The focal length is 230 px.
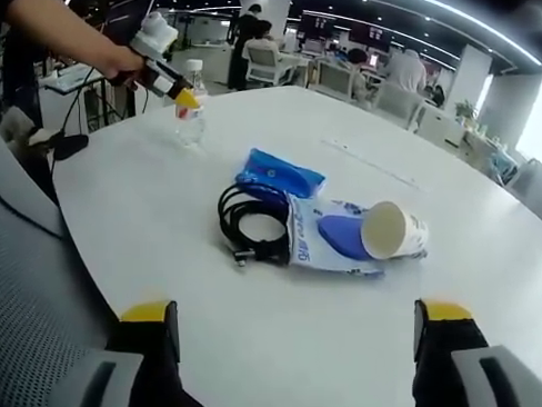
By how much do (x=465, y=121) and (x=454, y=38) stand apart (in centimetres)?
299.4

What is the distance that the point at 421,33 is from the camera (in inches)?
135.13

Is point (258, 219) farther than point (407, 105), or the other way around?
point (407, 105)

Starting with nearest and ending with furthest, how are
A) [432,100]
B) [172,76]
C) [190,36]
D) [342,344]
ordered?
[342,344] → [172,76] → [432,100] → [190,36]

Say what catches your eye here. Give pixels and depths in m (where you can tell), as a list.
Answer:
- round white table [302,319]: 0.219 m
- blue packet [281,176]: 0.382 m
- coiled black cable [250,228]
- tipped paper cup [391,230]: 0.251 m

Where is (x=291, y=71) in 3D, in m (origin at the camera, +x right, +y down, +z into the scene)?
(0.248, -1.833, 2.891)

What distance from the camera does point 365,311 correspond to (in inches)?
9.04

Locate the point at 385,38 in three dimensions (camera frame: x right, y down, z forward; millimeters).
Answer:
(1437, -2181, 2229)

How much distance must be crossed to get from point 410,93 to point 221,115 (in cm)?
207.9

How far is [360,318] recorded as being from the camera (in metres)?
0.223

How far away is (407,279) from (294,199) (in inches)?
7.61

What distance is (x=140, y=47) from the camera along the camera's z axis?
0.914 feet

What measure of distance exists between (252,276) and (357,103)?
2361 millimetres

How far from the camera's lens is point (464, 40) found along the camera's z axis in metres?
2.844

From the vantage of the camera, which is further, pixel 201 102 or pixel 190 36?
pixel 190 36

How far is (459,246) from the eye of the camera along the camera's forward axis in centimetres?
34.0

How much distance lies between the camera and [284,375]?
170 mm

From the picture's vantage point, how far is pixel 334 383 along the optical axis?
6.46 inches
